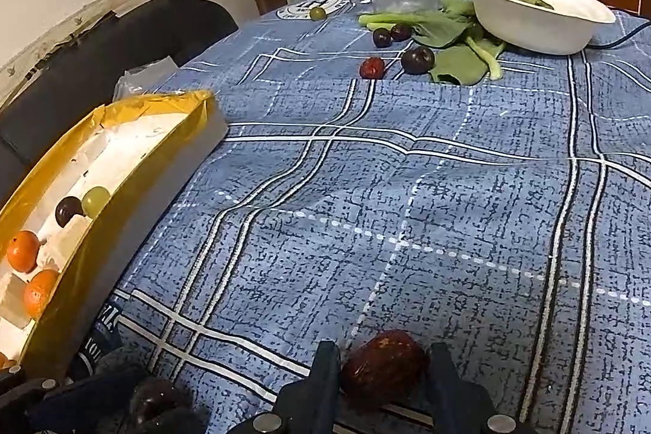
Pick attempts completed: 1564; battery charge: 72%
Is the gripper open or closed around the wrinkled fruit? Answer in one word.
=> Closed
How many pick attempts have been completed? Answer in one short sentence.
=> 1564 pick attempts have been completed.
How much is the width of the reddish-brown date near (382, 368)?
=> 3.1 cm
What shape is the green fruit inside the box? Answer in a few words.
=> Round, like a small ball
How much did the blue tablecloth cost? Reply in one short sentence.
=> The photo can't tell me what the tablecloth cost.
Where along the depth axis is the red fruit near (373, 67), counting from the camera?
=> 27.6 cm
